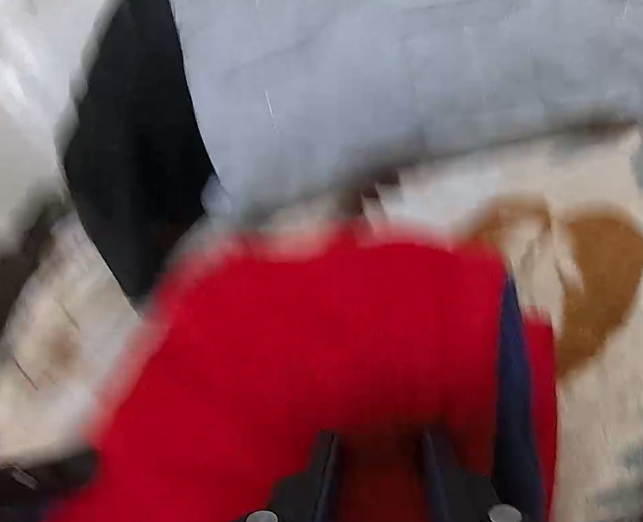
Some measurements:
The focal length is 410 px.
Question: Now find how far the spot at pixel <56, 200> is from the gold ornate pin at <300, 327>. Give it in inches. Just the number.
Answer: no gold ornate pin in view

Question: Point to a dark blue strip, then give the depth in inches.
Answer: <515, 400>, 4.4 in

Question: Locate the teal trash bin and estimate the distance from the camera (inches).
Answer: no teal trash bin visible

